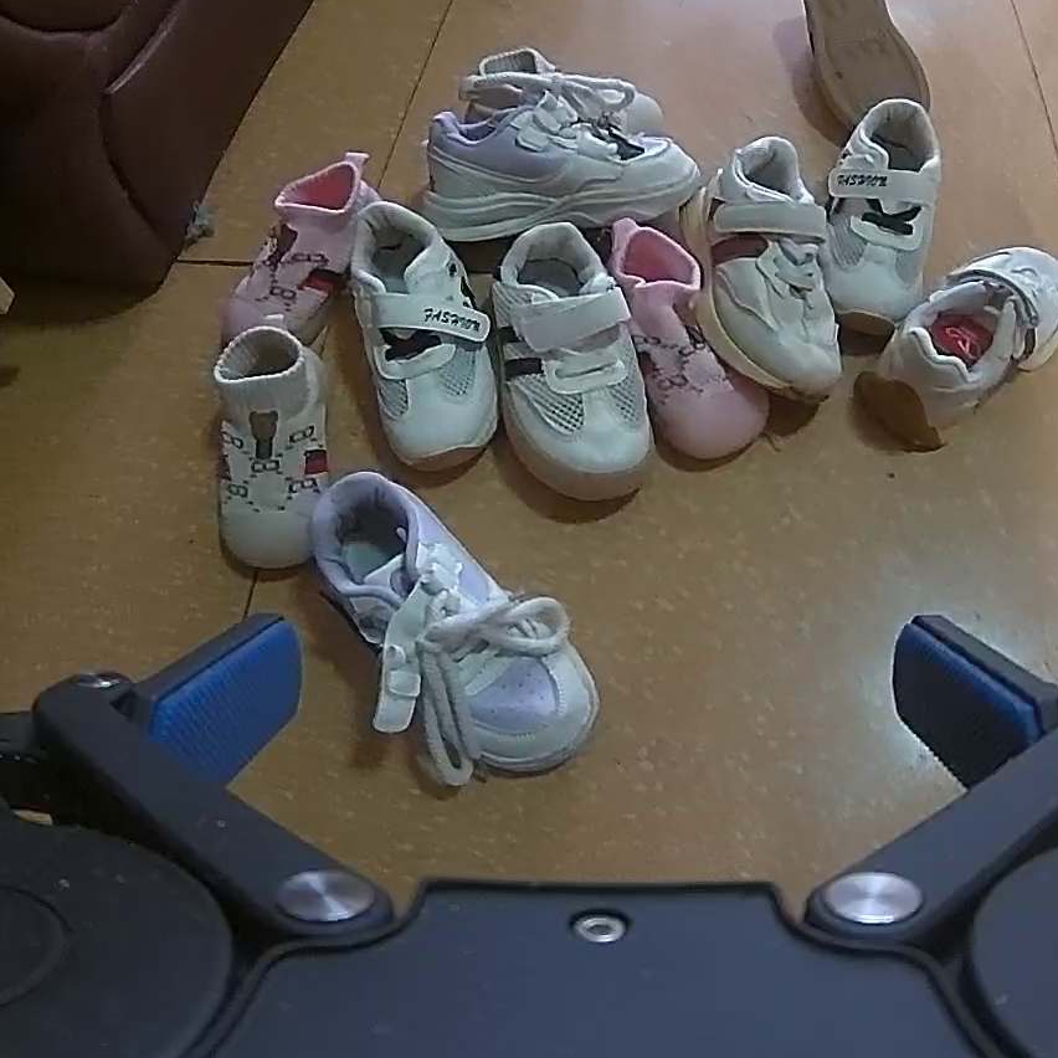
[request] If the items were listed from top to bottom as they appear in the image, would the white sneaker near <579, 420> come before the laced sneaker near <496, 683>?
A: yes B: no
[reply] A
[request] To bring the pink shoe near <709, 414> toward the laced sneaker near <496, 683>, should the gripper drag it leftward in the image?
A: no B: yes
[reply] B
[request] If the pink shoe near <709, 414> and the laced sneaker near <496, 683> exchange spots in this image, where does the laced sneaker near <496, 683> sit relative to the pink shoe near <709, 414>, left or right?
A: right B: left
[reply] A
